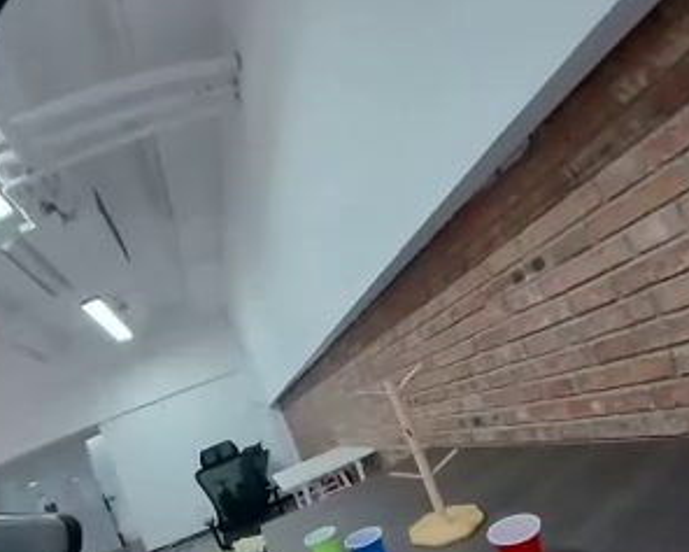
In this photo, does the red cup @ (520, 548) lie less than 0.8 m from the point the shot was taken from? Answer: Yes
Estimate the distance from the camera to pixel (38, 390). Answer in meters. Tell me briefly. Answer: About 3.79 m from the camera.
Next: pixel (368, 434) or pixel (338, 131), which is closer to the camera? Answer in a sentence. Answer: That would be pixel (338, 131).
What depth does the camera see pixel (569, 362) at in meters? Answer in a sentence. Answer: It's 0.81 m away.
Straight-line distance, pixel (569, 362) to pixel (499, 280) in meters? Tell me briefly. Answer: 0.28 m or so.
